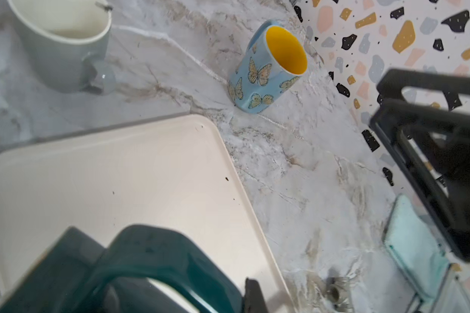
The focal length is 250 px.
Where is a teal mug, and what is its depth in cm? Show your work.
Pixel: (273, 65)
Edge pixels: (245, 53), (287, 89)
Apparent size = sqrt((287 - 245)**2 + (89 - 53)**2) = 55 px
Actual size ~ 8.2 cm
Depth = focal length * actual size / apparent size = 250 * 8.2 / 55 = 37.3 cm
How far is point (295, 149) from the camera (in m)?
0.484
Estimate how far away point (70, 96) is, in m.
0.309
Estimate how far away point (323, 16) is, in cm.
70.0
